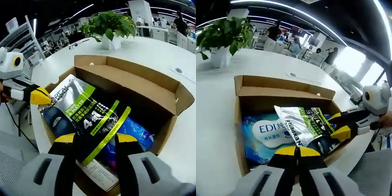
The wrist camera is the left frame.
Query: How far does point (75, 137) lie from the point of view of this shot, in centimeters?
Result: 9.6 cm or so.
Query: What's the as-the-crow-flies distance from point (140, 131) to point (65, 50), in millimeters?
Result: Best guess: 1258 mm.
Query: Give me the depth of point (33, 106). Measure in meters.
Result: 0.337 m from the camera.
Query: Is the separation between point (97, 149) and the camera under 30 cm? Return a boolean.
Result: true
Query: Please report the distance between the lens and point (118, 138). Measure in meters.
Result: 0.090 m from the camera.
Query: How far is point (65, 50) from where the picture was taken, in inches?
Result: 39.9 in or so.
